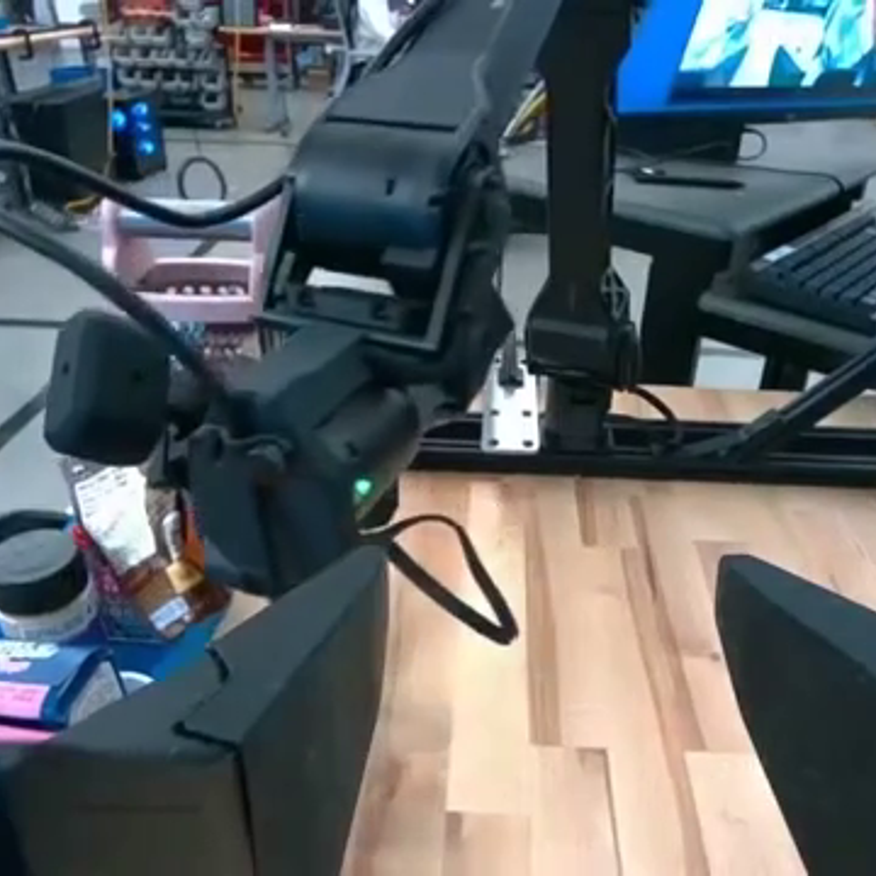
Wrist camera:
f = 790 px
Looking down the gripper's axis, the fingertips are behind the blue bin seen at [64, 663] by 6.5 inches.
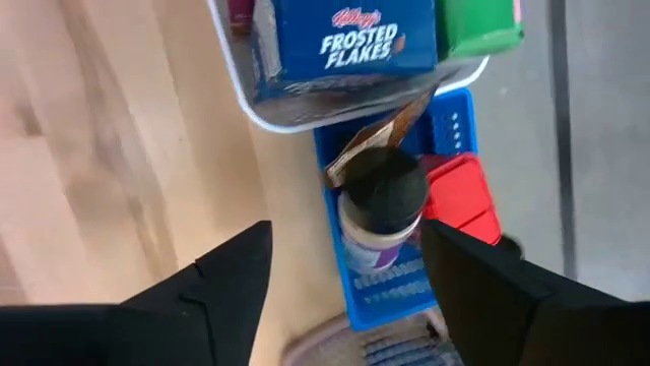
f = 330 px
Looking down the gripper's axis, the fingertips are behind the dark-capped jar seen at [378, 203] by 1.9 inches.
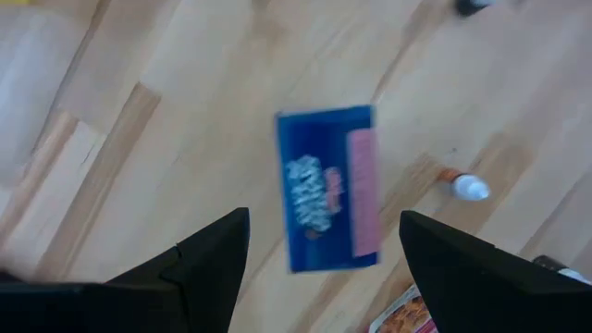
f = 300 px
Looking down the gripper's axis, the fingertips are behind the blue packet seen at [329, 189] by 0.7 inches.
